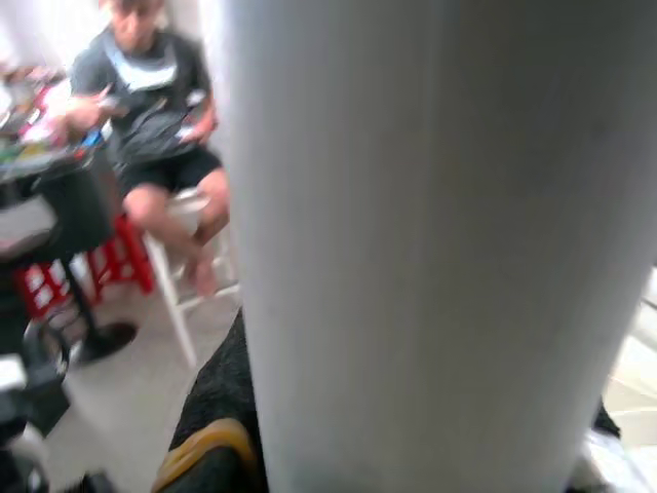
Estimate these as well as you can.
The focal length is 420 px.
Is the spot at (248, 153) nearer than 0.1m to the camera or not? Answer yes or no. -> yes
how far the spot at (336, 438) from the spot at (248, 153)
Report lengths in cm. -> approximately 4.3cm
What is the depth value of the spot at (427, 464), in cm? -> approximately 6.1cm
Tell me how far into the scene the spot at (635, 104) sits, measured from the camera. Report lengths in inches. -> approximately 1.7in
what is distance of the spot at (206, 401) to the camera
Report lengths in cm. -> approximately 6.6cm
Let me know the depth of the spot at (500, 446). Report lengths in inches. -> approximately 2.3in
